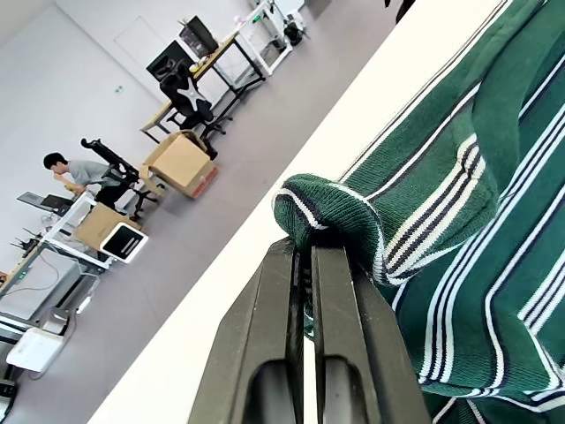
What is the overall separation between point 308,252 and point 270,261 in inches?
0.49

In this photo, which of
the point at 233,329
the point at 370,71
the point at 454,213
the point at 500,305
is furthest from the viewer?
the point at 370,71

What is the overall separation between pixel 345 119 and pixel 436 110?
250 mm

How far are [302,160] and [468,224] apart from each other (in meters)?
0.321

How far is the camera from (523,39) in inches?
6.93

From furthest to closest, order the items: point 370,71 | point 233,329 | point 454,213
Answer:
point 370,71 → point 454,213 → point 233,329

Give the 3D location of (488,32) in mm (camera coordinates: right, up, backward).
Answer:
(135, 134, -182)

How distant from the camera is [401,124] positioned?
0.495 feet

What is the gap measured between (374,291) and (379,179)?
0.070 meters

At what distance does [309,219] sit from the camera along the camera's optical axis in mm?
78

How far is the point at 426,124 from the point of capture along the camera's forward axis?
147mm

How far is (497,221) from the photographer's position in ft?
0.516

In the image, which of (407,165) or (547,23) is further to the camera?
(547,23)

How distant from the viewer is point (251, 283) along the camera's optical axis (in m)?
0.071

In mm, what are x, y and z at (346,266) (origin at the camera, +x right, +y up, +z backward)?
(14, -10, -68)

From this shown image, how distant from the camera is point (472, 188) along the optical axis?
0.105m

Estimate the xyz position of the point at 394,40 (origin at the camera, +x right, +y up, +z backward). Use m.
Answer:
(0.172, 0.314, -0.451)

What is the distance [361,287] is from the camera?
0.067 meters

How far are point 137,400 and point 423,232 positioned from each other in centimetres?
37.4

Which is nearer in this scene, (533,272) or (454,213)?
(454,213)

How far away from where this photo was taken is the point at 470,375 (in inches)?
4.24

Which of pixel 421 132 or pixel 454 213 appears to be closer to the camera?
pixel 454 213

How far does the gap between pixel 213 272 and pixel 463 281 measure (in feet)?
1.003
